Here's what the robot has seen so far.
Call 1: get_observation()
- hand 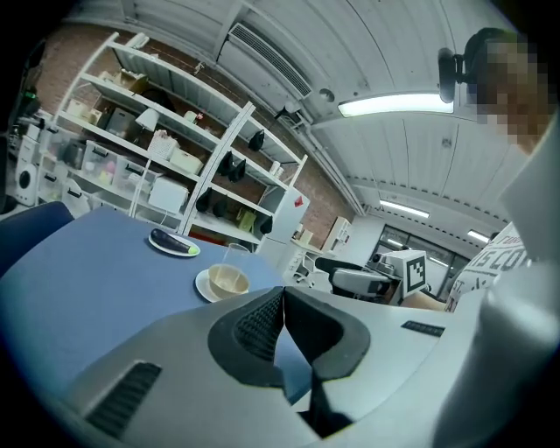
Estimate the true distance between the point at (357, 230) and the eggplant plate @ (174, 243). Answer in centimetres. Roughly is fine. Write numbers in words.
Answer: five hundred twenty-two centimetres
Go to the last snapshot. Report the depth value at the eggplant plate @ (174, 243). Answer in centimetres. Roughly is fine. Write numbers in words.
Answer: thirty-five centimetres
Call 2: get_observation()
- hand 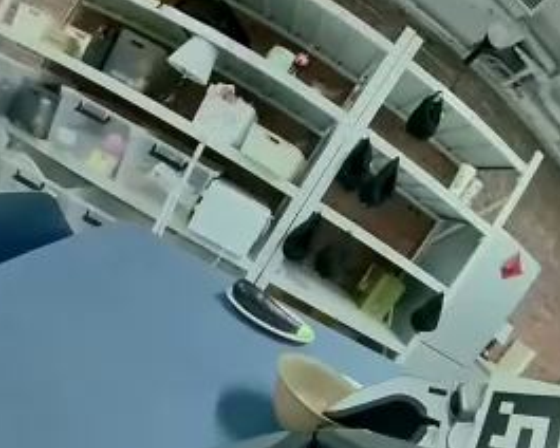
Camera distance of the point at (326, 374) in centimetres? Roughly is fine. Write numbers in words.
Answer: thirty-four centimetres
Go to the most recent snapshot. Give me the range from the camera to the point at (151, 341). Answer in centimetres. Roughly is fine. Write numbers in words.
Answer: thirty-three centimetres
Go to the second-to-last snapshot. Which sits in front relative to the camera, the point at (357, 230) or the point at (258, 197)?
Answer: the point at (258, 197)
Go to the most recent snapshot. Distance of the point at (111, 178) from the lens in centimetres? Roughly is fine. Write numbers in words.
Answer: one hundred forty-five centimetres
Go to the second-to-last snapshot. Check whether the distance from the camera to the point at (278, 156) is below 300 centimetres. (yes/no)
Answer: yes
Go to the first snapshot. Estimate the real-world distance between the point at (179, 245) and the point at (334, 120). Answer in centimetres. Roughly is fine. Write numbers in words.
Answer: two hundred thirty-three centimetres
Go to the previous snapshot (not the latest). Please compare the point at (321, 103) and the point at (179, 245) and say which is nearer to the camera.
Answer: the point at (179, 245)
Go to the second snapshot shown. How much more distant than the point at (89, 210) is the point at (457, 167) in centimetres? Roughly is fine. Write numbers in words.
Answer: seventy-three centimetres
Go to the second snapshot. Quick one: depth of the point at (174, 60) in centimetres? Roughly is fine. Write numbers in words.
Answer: one hundred forty-one centimetres
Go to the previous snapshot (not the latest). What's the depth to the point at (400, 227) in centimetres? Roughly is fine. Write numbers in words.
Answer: three hundred sixty-six centimetres
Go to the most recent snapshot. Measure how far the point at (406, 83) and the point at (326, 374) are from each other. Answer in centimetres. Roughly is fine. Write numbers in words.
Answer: one hundred sixty-eight centimetres
